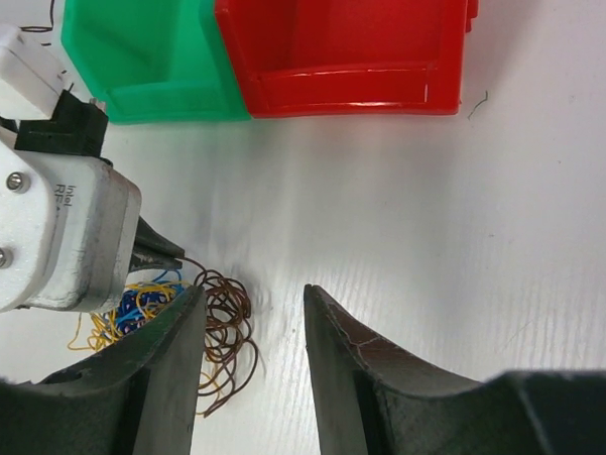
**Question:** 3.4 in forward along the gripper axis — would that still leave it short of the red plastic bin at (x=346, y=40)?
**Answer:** yes

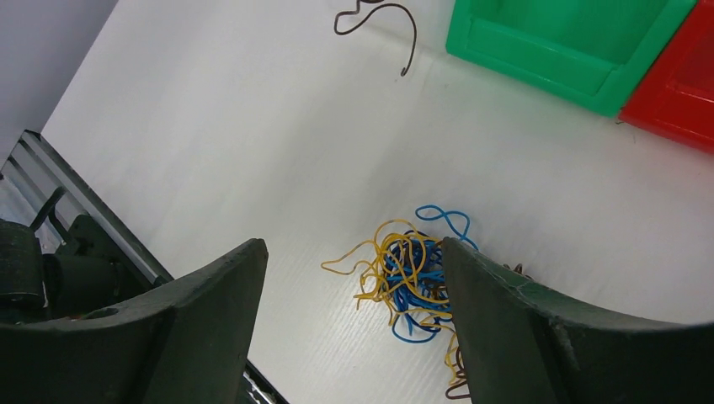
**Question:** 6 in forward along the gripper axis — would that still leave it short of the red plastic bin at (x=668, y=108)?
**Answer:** no

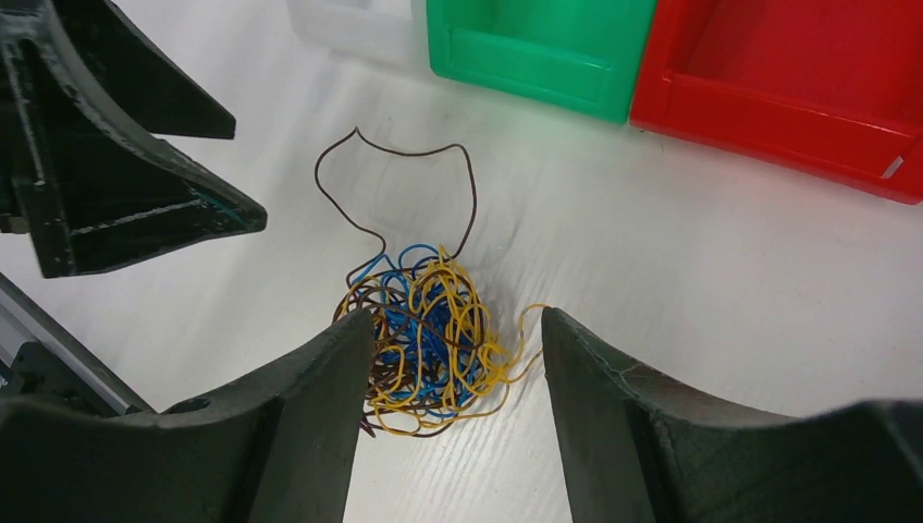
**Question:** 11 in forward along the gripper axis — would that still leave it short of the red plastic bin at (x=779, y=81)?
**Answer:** no

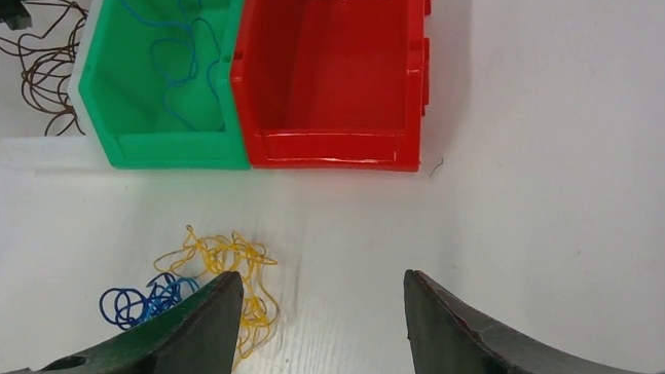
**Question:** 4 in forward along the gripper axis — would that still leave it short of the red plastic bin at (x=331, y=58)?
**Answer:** yes

